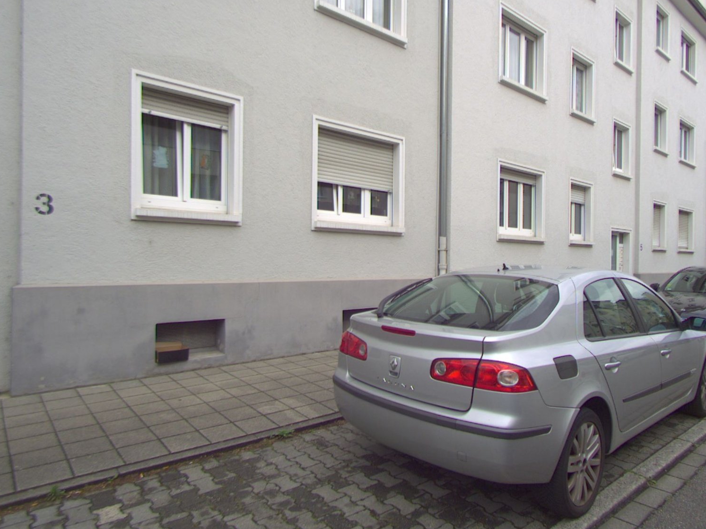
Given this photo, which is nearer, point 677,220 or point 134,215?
point 134,215

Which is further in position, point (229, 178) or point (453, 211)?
point (453, 211)

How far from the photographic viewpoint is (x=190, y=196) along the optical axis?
611 centimetres

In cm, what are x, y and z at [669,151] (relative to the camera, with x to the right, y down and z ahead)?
(1052, -361, 1511)

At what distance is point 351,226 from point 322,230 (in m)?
0.50

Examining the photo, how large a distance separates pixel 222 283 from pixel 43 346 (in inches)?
75.0

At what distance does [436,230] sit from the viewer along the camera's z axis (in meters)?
8.47

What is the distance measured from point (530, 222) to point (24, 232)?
9.31 meters

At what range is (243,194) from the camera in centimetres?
616

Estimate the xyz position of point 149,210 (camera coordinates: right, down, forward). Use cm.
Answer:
(-229, -58, 539)

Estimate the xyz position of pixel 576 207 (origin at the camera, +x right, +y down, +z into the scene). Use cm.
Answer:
(585, -143, 1202)

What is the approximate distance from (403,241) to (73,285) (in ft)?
15.7

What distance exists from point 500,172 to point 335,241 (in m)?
4.14

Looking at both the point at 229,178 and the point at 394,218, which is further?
the point at 394,218

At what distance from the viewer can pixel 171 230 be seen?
18.4 ft

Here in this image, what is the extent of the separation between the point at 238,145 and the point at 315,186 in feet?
5.21

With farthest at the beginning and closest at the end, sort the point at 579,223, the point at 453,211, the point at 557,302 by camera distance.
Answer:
1. the point at 579,223
2. the point at 453,211
3. the point at 557,302

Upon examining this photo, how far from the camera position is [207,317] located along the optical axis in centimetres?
578

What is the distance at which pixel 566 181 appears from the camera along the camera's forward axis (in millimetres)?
10958

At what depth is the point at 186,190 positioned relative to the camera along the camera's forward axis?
5.92 metres

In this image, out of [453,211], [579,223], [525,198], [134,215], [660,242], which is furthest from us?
[660,242]

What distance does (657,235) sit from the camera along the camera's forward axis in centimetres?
1505

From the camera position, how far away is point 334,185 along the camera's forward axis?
23.9ft
